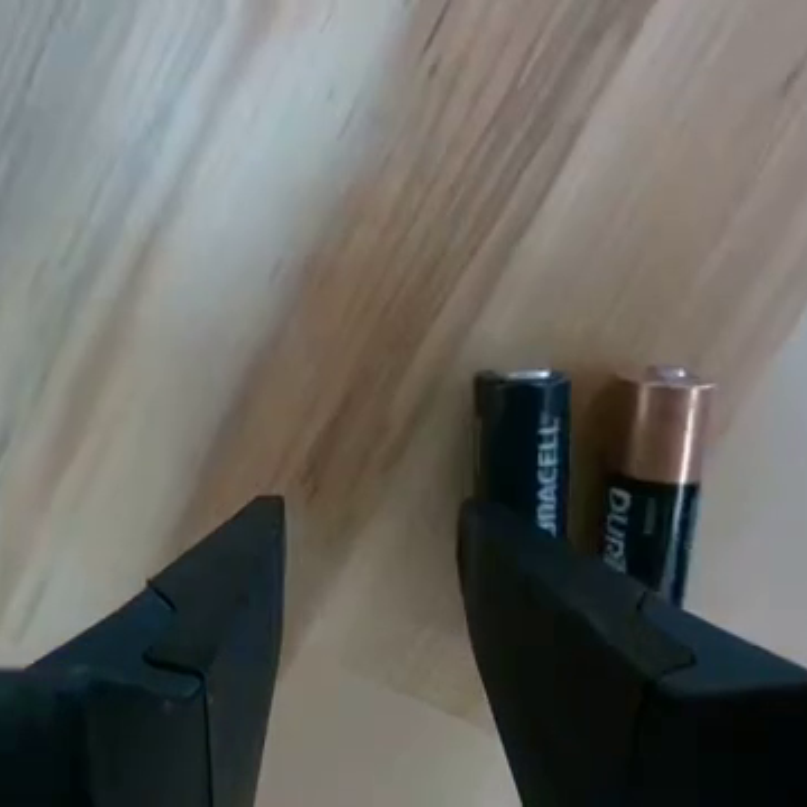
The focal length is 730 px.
Which way is the black-and-copper cylindrical battery at (523, 400) from the fingertips, left or right, and how far? Give it in cm.
Just about 2.1 centimeters right.
In the gripper's frame, what's the up/down move from the current aim to the black-and-copper cylindrical battery at (523, 400)? Give it in cm.
A correction of 2.0 centimeters up.
